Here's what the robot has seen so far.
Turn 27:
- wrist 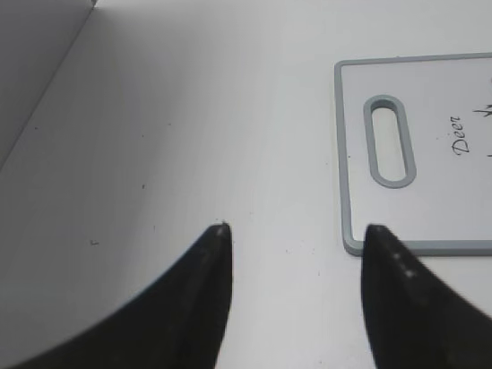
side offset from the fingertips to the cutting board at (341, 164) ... right: 0.05 m
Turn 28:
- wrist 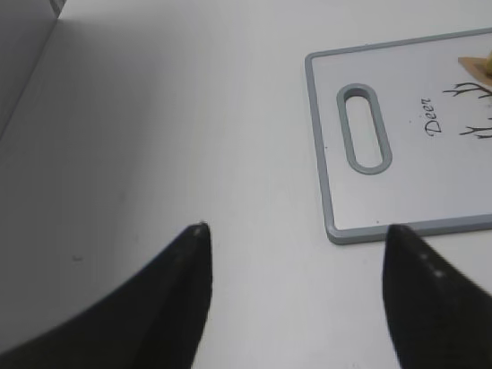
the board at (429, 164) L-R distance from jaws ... right: 0.12 m
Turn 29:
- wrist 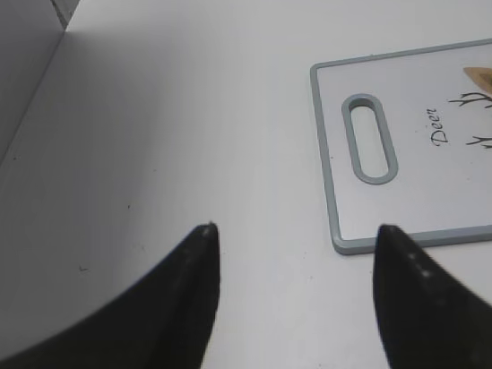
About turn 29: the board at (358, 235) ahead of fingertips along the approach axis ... 0.20 m
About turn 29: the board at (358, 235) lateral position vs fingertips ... right: 0.05 m
